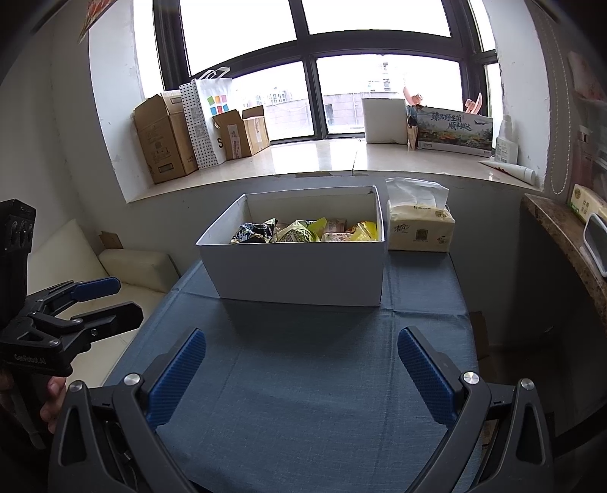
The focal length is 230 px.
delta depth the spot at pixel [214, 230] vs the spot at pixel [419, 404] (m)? 0.190
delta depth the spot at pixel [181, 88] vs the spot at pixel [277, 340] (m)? 0.320
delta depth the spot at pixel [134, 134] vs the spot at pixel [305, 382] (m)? 0.467
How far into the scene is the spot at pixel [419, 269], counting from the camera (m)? 0.393
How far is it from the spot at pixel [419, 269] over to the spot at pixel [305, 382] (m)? 0.284
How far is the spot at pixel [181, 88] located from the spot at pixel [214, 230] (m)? 0.756
